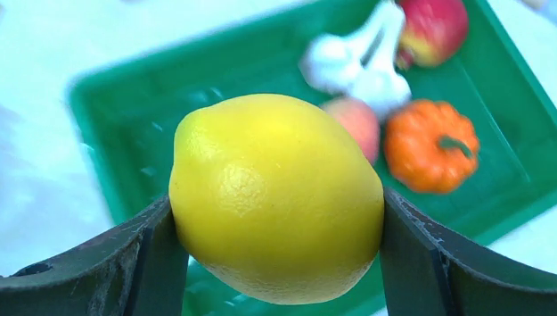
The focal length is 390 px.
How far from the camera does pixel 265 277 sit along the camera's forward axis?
0.110 m

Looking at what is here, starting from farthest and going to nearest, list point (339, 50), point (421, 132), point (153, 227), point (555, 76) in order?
point (555, 76) → point (339, 50) → point (421, 132) → point (153, 227)

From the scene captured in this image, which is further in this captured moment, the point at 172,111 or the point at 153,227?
the point at 172,111

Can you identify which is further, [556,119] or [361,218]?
[556,119]

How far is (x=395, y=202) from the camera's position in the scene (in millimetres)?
123

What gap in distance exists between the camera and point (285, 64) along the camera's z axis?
373mm

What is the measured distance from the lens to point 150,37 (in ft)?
1.211

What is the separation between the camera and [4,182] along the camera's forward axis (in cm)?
32.5

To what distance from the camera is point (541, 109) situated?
1.085ft

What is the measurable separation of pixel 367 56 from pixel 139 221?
306 millimetres

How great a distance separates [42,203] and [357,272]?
29.8 cm

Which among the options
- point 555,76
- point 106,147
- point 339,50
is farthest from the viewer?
point 555,76

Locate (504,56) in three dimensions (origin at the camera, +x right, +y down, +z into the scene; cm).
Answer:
(21.1, -9.4, 34.3)

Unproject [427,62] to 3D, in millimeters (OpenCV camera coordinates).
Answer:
(141, -91, 353)

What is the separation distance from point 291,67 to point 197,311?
0.232 m

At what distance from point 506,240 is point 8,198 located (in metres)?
0.441

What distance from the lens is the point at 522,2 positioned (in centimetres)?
43.6

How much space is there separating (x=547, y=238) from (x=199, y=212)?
388 mm

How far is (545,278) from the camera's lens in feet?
0.213

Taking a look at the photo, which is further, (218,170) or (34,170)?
(34,170)

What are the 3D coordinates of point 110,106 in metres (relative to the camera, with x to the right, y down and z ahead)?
(-0.136, -0.042, 0.317)

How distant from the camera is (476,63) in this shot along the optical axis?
375 mm

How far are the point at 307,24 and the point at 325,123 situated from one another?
0.805 ft
